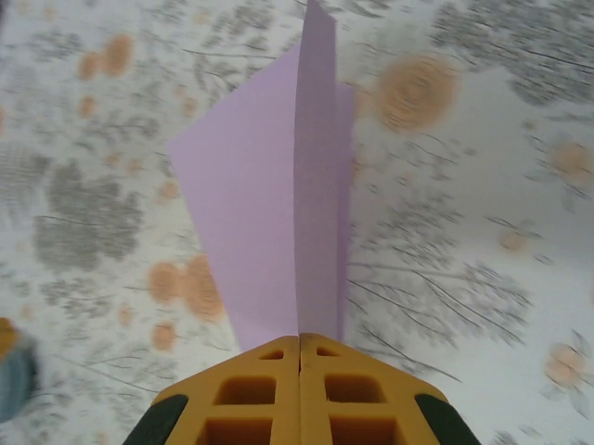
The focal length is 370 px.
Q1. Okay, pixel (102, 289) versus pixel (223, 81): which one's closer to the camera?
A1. pixel (223, 81)

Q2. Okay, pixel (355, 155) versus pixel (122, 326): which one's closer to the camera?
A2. pixel (355, 155)

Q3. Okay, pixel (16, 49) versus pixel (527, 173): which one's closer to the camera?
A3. pixel (527, 173)

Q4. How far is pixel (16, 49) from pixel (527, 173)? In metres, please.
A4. 0.510

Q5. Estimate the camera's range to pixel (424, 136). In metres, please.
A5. 0.186

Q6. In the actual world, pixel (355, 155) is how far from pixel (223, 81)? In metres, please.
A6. 0.116

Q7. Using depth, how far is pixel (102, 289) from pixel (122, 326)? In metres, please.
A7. 0.039

